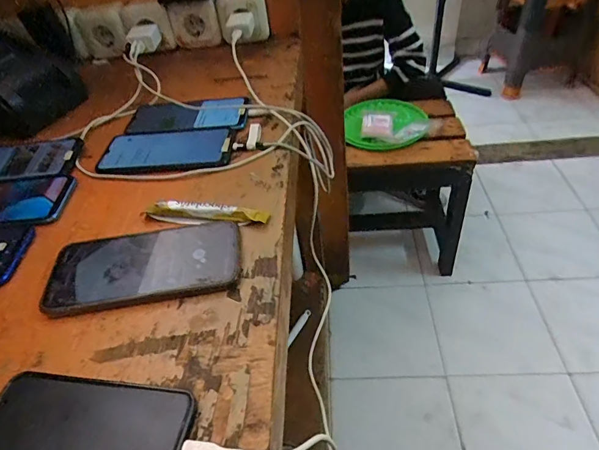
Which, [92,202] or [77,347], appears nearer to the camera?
[77,347]

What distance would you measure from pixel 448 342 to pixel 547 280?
1.531 feet

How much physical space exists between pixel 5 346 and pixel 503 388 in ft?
3.652

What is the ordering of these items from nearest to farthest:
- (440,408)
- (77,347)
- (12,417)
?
(12,417) → (77,347) → (440,408)

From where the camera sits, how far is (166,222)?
0.425 meters

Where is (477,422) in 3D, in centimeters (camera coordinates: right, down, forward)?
(43.1, 47.9, 102.3)

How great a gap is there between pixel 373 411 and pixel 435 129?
763 mm

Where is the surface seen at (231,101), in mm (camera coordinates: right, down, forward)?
(-89, -162, 554)

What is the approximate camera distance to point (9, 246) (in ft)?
1.381

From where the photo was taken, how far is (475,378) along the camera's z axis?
1.106 metres

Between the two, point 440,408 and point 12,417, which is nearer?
point 12,417

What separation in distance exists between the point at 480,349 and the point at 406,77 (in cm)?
86.6

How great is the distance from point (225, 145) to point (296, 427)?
66.5cm

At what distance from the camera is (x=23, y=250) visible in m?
0.418

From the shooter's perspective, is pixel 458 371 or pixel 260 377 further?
pixel 458 371

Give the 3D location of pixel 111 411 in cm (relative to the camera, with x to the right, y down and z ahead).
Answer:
(-12.8, 12.7, 28.8)

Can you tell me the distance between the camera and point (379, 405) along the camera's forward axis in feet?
3.520

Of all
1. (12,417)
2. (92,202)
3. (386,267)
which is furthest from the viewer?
(386,267)

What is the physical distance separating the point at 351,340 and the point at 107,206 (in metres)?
0.866

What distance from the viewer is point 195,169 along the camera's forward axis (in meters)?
0.485

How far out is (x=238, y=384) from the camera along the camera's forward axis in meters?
0.302

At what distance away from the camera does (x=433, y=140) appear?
113.7 centimetres

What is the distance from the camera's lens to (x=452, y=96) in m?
2.415
